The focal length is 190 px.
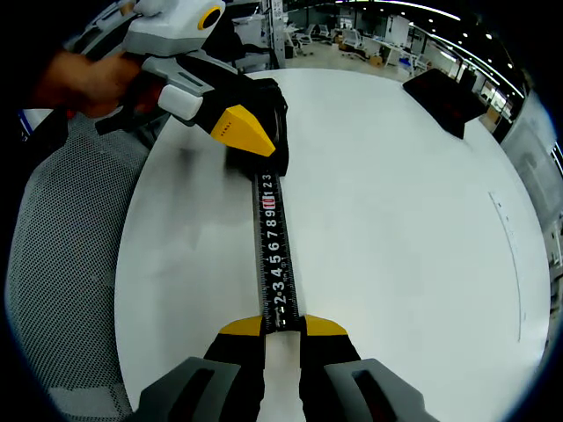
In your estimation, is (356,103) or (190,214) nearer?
(190,214)

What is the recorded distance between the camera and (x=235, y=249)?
15.2cm

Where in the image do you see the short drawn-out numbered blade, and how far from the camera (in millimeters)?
[273,246], 128 millimeters

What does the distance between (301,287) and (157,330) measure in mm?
137

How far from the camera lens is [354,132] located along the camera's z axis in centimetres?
21.3

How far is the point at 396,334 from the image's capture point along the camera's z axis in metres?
0.112

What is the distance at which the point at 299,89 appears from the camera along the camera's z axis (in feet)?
0.908

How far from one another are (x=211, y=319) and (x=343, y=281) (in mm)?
109

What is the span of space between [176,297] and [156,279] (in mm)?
31

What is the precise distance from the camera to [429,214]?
6.20 inches

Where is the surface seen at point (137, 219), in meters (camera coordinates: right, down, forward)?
(-0.173, -0.006, 0.172)

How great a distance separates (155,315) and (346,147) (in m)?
0.270

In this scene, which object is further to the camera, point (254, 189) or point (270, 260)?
point (254, 189)

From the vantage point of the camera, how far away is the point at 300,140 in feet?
0.683

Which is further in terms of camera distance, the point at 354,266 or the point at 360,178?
the point at 360,178

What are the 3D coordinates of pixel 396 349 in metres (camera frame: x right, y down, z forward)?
(0.093, 0.103, 0.106)

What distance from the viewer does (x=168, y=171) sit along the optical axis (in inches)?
8.02

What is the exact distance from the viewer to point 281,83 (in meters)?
0.295
